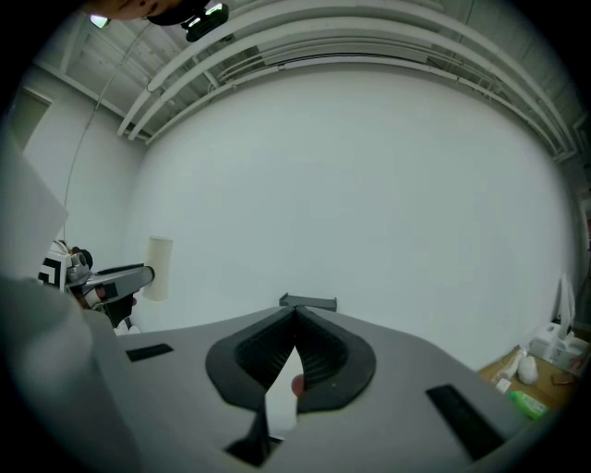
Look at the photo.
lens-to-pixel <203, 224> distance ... 594 mm
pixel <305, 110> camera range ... 568 mm
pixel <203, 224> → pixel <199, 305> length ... 384 mm
